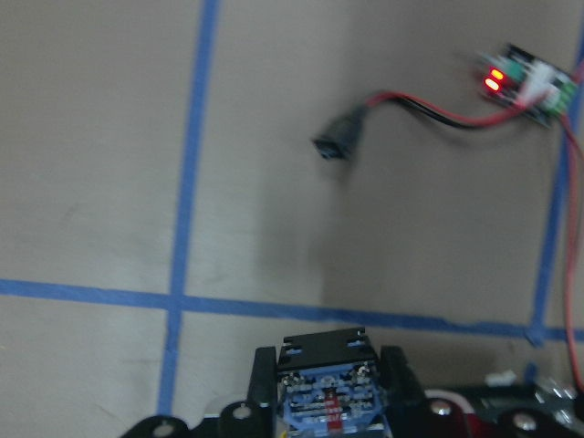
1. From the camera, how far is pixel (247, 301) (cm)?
Roughly 28.2 centimetres.
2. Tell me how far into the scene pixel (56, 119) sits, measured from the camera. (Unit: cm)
Roughly 26.4 centimetres.
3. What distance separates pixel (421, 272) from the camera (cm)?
Roughly 28.6 centimetres.
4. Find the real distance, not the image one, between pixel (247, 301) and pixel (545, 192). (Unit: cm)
Roughly 21.5 centimetres.
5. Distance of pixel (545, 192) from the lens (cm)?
Roughly 28.8 centimetres.
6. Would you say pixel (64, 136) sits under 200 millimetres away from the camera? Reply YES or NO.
NO.
